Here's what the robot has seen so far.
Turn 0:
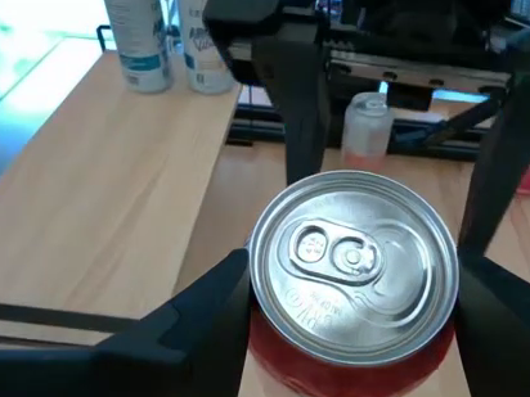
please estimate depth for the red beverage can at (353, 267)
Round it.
around 0.10 meters
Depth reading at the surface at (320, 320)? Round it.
around 0.10 meters
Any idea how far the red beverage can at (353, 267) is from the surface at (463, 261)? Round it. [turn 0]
around 0.03 meters
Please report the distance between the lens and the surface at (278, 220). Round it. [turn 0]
around 0.12 meters
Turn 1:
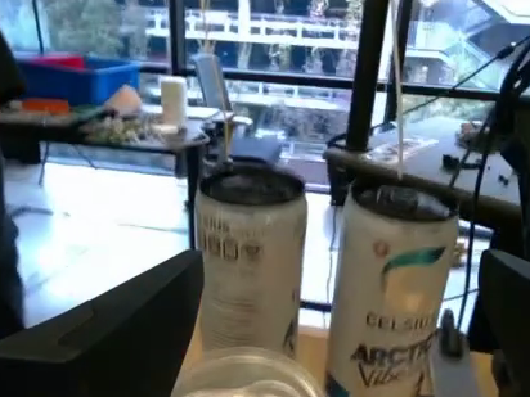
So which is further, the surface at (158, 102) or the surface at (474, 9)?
the surface at (474, 9)
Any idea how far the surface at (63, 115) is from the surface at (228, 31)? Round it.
around 1.51 meters
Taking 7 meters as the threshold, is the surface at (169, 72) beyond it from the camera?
no
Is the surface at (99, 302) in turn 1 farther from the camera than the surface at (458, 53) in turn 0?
no
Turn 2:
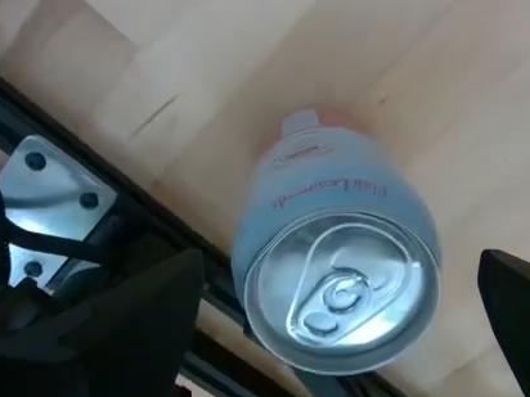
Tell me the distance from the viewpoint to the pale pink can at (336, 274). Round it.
around 0.11 meters
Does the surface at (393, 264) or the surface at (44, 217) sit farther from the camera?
the surface at (44, 217)
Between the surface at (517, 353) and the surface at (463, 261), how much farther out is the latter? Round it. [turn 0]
around 0.03 meters
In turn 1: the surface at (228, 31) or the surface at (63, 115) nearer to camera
the surface at (63, 115)
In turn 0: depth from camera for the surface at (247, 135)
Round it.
around 0.67 meters
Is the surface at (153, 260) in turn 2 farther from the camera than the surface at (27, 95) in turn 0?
no
